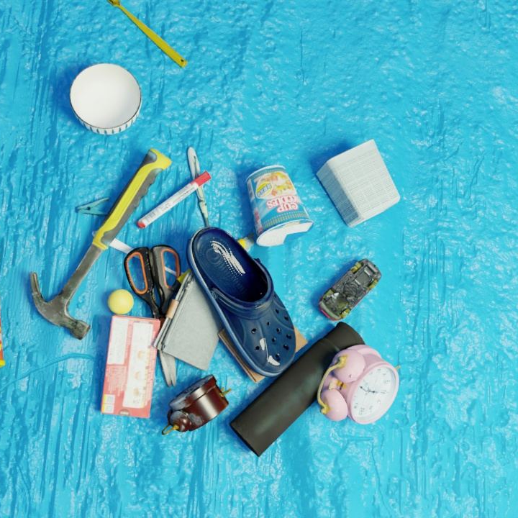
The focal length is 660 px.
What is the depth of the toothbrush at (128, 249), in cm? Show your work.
Edges: (93, 232), (177, 274)
Real span across the line of sight ≈ 15.4 cm
Apparent span = √((177 − 93)² + (274 − 232)²) = 94 px
Depth = focal length × real span ÷ apparent span = 660 × 15.4 ÷ 94 = 108.1 cm
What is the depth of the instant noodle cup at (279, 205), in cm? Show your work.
Edges: (249, 174), (284, 241)
Real span across the line of sight ≈ 12.4 cm
Apparent span = √((284 − 249)² + (241 − 174)²) = 76 px
Depth = focal length × real span ÷ apparent span = 660 × 12.4 ÷ 76 = 107.7 cm
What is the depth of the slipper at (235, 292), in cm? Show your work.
Edges: (203, 227), (284, 370)
Real span across the line of sight ≈ 24.8 cm
Apparent span = √((284 − 203)² + (370 − 227)²) = 164 px
Depth = focal length × real span ÷ apparent span = 660 × 24.8 ÷ 164 = 99.8 cm
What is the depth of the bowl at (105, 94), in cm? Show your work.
Edges: (69, 98), (141, 98)
Real span across the line of sight ≈ 12.0 cm
Apparent span = 141 − 69 = 72 px
Depth = focal length × real span ÷ apparent span = 660 × 12.0 ÷ 72 = 110.0 cm
